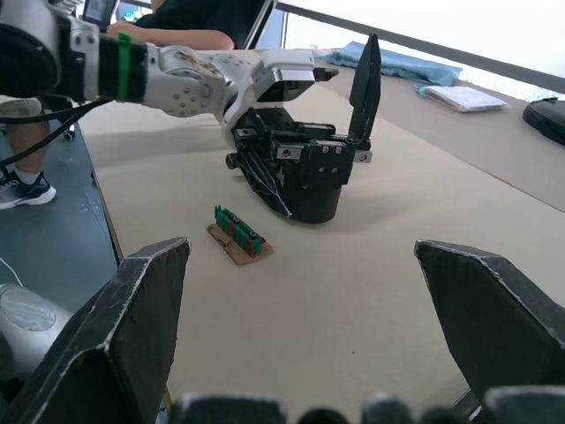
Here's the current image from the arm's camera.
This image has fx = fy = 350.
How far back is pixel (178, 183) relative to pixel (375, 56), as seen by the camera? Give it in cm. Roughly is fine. 8 cm.
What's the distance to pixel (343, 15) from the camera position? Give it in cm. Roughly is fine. 112 cm.
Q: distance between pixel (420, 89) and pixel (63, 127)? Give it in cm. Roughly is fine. 56 cm.
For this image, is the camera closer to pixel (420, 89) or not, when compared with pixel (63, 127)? Nope.
